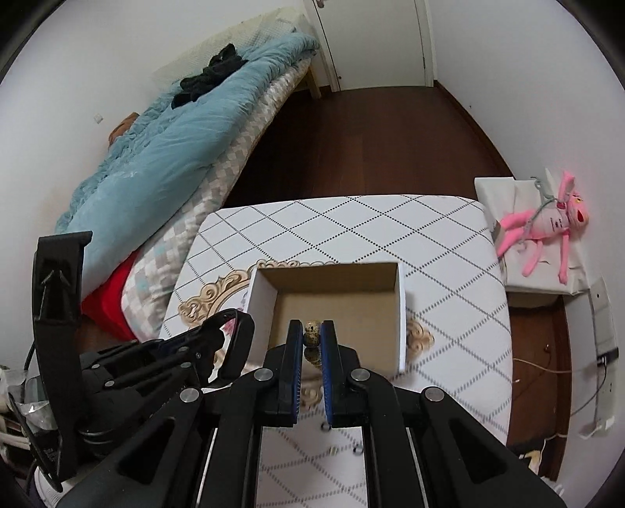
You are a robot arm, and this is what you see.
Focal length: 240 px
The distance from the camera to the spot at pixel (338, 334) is 0.292 m.
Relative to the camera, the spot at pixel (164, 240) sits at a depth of 0.466 m.
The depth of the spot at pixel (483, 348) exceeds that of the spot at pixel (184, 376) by 0.118 m.
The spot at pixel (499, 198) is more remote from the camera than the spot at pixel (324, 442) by 0.346 m.
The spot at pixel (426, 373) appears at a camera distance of 0.240 m.
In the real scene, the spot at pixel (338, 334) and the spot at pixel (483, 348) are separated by 0.190 m, point to point.
